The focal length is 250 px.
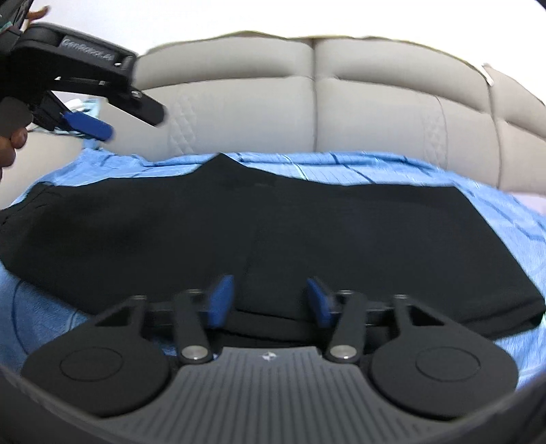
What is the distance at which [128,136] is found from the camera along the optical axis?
0.618m

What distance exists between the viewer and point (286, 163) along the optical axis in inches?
21.75

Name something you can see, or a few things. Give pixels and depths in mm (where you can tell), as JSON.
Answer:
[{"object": "beige padded leather sofa", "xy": [375, 102], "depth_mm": 577}, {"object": "blue checked cotton sheet", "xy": [392, 167]}]

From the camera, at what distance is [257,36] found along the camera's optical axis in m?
0.587

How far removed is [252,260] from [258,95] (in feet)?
1.813

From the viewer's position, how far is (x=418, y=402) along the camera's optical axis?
1.35 inches

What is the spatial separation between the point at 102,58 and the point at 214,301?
150 mm

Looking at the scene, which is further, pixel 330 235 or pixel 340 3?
pixel 340 3

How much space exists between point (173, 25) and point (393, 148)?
2.627 feet

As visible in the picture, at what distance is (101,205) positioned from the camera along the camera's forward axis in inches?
8.61

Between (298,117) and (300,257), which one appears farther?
(298,117)

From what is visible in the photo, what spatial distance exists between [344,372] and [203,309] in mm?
57

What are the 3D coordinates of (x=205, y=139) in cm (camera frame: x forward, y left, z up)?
(60.2, 16.0, 19.0)

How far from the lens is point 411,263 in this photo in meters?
0.157

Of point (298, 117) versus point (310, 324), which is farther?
point (298, 117)

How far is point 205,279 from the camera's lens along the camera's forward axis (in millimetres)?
149

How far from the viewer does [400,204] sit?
0.225m

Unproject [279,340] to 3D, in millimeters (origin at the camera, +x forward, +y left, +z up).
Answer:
(113, -5, -60)
